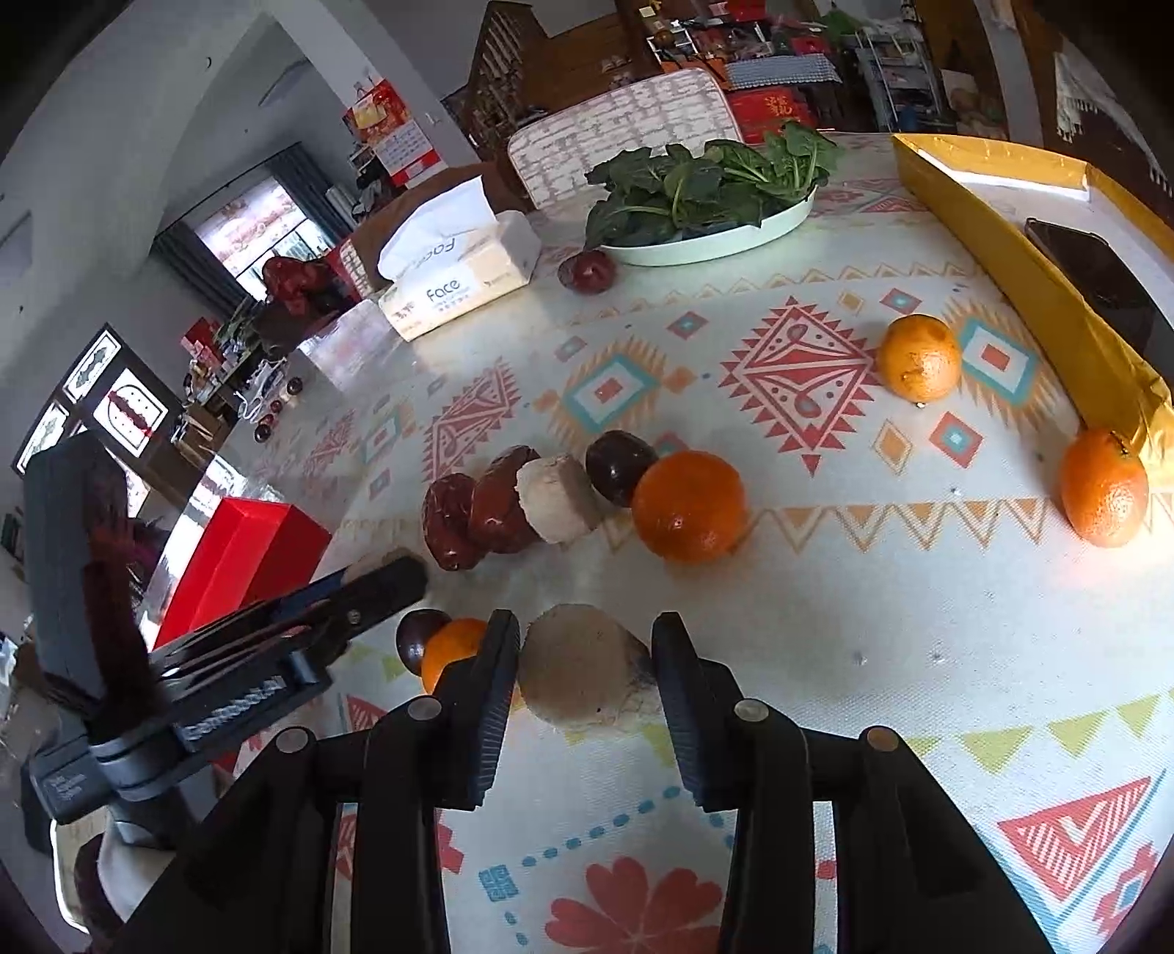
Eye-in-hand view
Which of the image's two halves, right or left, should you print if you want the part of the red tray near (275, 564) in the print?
Left.
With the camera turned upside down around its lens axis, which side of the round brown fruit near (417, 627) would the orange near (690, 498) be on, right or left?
Left.
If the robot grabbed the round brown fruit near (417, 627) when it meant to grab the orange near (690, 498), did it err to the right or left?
Left.
